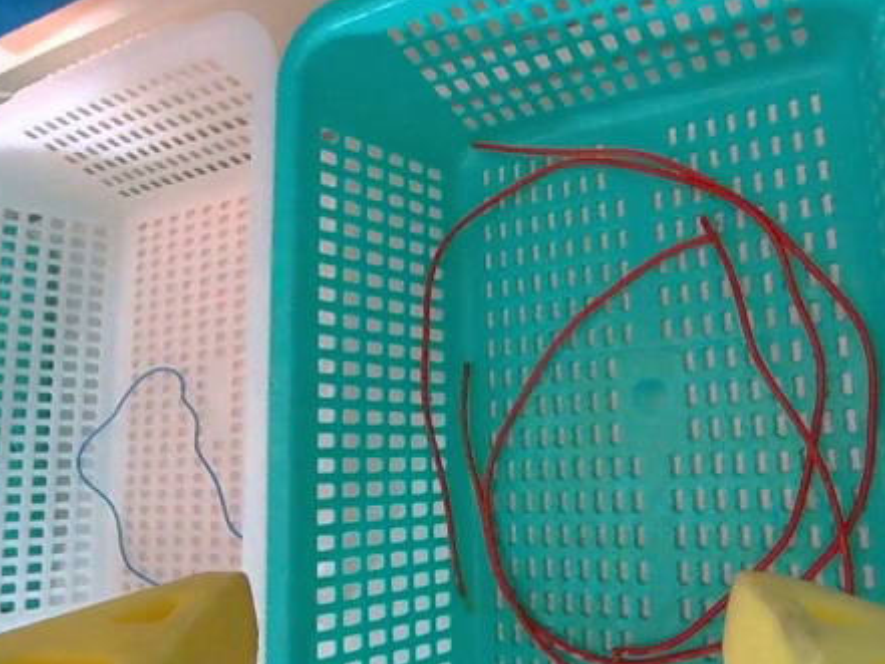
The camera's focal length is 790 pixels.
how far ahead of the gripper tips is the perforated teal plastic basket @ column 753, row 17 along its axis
Projected onto the approach axis, the distance from the fingertips to the perforated teal plastic basket @ column 753, row 17 comes to 11 inches.
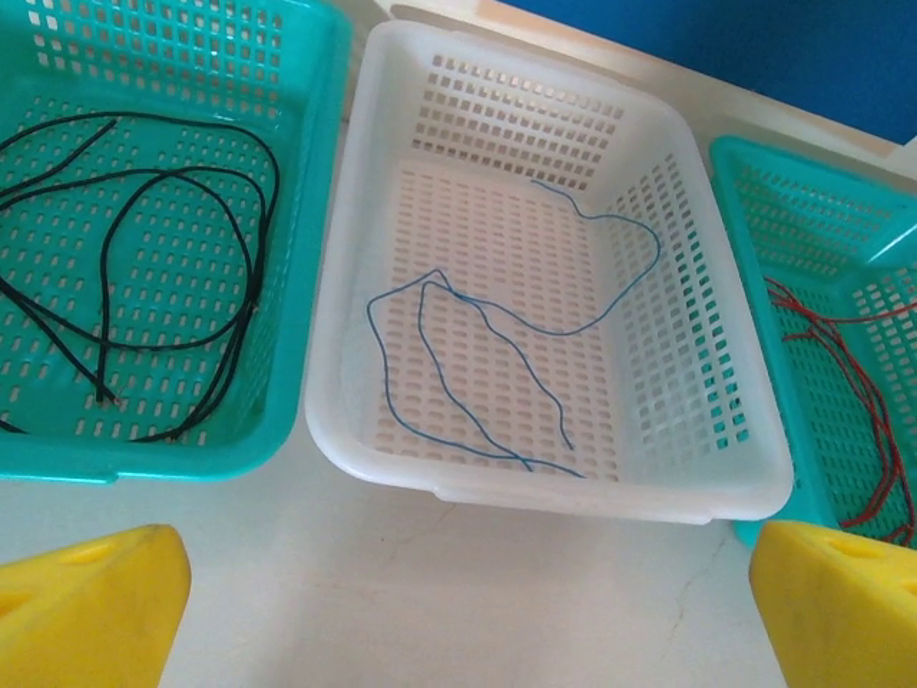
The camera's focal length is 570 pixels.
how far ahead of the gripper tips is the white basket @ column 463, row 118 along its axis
Projected onto the approach axis, the distance from the fingertips to the white basket @ column 463, row 118 comes to 17 inches.
